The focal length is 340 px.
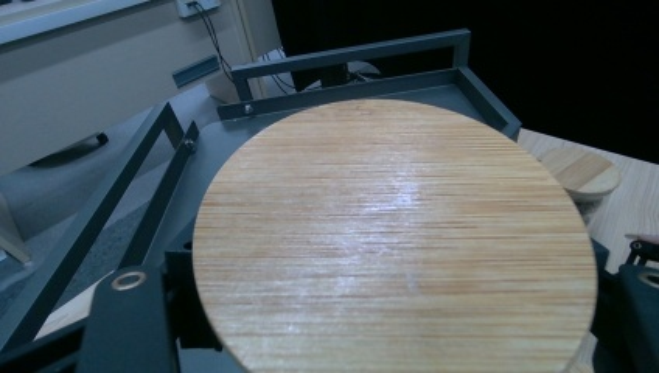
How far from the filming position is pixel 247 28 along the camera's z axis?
1653mm

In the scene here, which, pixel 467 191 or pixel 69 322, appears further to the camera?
pixel 69 322

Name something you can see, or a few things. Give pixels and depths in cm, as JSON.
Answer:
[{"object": "jar lid", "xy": [585, 173], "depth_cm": 29.9}]

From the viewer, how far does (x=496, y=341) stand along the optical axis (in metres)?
0.06

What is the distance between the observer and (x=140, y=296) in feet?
0.21

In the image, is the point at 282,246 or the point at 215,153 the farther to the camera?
the point at 215,153

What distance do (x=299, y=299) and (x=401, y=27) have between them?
95.0 cm

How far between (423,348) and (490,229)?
0.03 meters

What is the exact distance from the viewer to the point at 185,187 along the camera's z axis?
0.31 metres

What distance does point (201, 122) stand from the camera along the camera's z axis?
76.01 inches

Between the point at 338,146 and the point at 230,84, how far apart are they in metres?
1.97

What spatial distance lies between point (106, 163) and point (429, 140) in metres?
1.97

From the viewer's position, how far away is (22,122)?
117.7 centimetres

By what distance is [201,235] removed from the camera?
0.229ft

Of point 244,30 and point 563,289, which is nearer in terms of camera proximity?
point 563,289

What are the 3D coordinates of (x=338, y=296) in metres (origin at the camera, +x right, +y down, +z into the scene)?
(0.001, 0.020, 0.061)

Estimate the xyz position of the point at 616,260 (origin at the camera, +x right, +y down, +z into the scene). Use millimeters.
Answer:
(266, 68, 311)

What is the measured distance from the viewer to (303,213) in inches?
2.82
